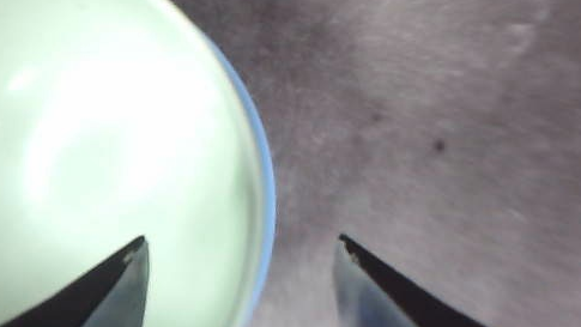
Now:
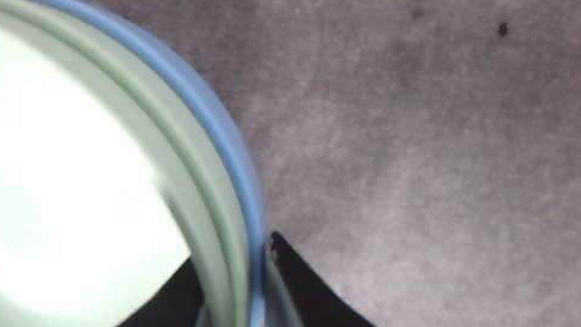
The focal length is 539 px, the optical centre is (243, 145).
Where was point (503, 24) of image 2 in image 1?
[441, 142]
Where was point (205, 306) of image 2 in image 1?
on the gripper
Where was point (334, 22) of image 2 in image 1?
[309, 108]
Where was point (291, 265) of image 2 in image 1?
on the gripper
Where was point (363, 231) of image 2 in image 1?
[298, 291]
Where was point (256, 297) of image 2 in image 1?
moved
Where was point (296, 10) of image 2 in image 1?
[279, 91]
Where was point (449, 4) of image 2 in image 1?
[403, 116]
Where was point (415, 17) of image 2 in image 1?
[374, 120]
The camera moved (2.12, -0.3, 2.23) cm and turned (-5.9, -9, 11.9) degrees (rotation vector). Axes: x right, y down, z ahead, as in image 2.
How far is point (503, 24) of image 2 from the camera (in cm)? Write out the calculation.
Same point in image 1: (441, 142)
Lens distortion: small
Without the rotation = (441, 142) rotated by (5.9, 9, -11.9) degrees = (535, 31)
Parallax in x = 535 - 503 = 32 px
Pixels from centre = 535 - 243 = 292 px
Depth = (focal length * move right - pixels from centre * move ahead) / parallax = (539 * 2.12 - 292 * 2.23) / 32 = (1142.68 - 651.16) / 32 = 491.52 / 32 = 15.4 cm
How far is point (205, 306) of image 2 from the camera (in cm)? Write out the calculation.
Same point in image 1: it moves with the camera, so can't triangulate
Depth ≈ 9.9 cm
